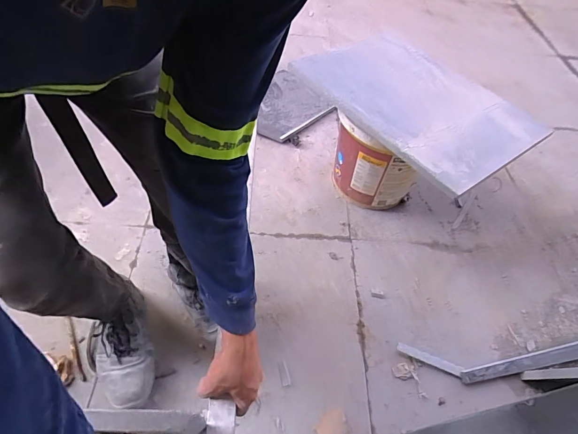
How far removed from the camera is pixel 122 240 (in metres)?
1.026

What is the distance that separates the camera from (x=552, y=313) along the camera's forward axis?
3.201 feet

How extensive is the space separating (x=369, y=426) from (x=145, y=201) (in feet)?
2.838

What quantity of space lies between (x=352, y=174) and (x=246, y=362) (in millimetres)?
734

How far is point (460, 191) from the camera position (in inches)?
29.00

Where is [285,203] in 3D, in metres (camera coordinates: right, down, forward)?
(-0.011, -0.044, 1.158)

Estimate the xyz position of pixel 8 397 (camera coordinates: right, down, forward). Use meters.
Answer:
(-0.190, 0.122, 0.241)

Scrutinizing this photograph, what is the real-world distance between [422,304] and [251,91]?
0.831 metres

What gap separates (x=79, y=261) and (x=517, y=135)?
97.2 centimetres

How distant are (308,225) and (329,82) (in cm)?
42.1

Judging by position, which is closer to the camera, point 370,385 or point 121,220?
point 370,385

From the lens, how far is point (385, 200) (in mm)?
1122

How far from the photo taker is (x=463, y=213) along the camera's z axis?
3.911 ft

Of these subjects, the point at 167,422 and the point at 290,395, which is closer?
the point at 167,422

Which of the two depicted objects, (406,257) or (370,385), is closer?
(370,385)

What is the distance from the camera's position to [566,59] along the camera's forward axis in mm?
1998

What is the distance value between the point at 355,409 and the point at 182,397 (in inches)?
15.04

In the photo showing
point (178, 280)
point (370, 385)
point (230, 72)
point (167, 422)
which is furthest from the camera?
point (370, 385)

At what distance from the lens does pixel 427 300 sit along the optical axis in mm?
979

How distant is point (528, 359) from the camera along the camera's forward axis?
2.854 feet

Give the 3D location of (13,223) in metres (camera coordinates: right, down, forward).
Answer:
(-0.312, 0.007, 0.403)

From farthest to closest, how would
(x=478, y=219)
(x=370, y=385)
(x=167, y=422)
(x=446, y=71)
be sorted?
(x=478, y=219), (x=446, y=71), (x=370, y=385), (x=167, y=422)

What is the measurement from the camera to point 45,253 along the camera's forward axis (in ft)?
1.440
